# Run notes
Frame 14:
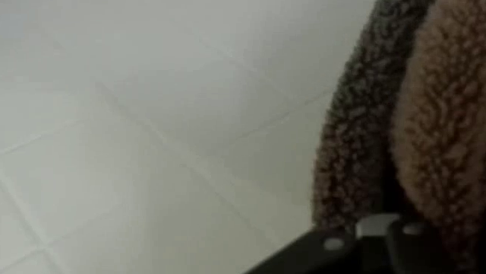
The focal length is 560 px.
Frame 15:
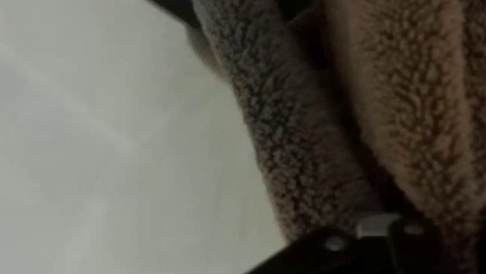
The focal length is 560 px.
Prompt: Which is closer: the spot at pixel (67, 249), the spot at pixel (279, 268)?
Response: the spot at pixel (279, 268)

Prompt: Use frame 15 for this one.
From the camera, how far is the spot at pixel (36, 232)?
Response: approximately 105.7cm

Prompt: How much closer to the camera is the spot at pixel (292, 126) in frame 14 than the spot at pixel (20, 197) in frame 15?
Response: 58.1cm

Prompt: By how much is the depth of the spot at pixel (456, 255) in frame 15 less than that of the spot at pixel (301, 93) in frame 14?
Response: 39.4cm

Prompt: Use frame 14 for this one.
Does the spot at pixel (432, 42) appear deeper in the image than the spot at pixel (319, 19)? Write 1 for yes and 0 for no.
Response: 0

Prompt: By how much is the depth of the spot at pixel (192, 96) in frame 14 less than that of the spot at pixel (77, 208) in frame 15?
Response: 60.0cm

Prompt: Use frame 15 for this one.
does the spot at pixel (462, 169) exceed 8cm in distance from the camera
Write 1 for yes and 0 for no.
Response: 1

